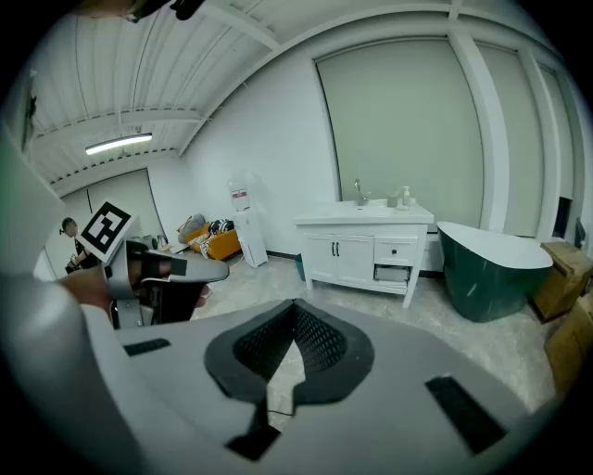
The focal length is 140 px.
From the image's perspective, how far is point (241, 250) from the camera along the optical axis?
8.766 feet

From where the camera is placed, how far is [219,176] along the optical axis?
2.401m

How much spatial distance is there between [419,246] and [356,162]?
1017 millimetres

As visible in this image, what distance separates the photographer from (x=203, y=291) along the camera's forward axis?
17.6 cm

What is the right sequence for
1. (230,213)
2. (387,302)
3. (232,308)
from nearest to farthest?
1. (387,302)
2. (232,308)
3. (230,213)

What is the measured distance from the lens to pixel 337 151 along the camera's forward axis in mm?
1366

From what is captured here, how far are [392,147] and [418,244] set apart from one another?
0.961 metres

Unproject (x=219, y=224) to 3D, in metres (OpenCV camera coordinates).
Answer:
(-1.525, -0.189, 2.557)

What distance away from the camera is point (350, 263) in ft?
3.569

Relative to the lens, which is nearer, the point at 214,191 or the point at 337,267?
the point at 337,267

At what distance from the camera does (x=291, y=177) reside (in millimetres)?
1624

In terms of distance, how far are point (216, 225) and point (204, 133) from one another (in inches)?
77.87

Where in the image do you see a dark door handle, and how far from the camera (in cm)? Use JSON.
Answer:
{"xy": [337, 248], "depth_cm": 110.1}

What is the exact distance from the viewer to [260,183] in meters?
1.911

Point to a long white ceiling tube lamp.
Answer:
(119, 143)

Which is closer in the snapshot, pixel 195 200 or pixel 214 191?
pixel 214 191

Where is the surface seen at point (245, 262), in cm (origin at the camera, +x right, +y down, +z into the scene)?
(-89.7, 49.7, 234.1)

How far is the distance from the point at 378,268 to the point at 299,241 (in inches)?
27.92

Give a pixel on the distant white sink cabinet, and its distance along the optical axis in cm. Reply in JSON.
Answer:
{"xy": [366, 256], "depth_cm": 99.4}

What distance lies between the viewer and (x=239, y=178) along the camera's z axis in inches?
71.56
